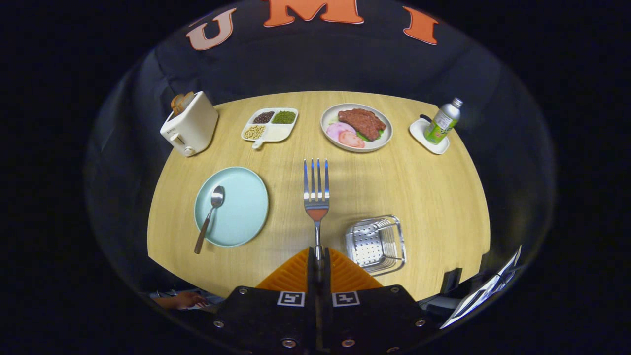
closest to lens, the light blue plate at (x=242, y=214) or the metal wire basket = metal wire basket
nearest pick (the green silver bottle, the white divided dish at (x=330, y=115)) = green silver bottle
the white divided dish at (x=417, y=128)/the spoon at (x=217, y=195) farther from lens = white divided dish
